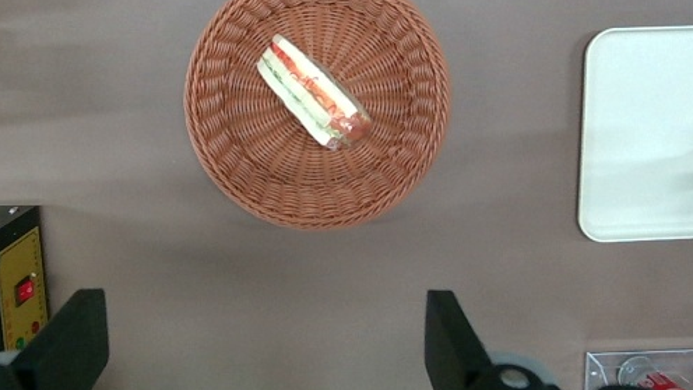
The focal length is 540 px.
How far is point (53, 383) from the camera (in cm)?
11.3
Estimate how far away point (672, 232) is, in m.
0.65
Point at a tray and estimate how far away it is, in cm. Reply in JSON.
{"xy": [657, 132], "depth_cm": 63.2}
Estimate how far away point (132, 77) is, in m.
0.62
